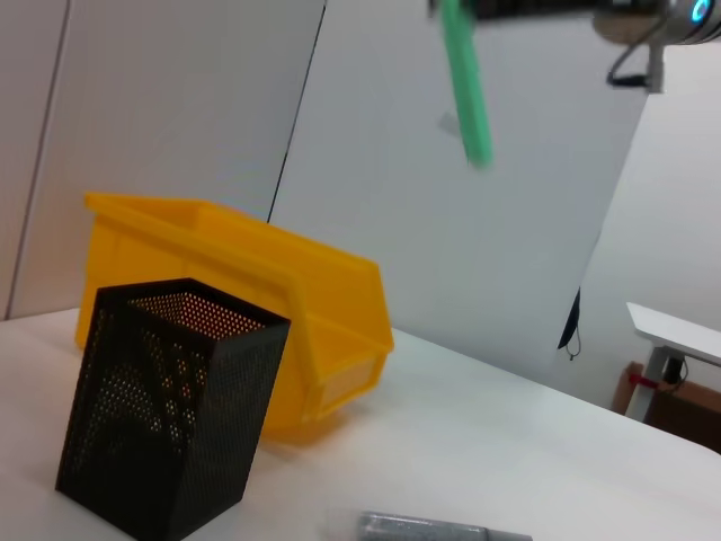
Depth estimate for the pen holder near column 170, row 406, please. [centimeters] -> ~32.3 centimeters
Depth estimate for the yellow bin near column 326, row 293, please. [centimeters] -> ~57.2 centimeters
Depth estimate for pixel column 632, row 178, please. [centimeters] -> ~257.5 centimeters
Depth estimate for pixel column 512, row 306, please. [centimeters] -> ~84.3 centimeters
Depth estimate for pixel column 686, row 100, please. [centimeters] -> ~248.9 centimeters
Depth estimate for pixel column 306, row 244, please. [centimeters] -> ~57.9 centimeters
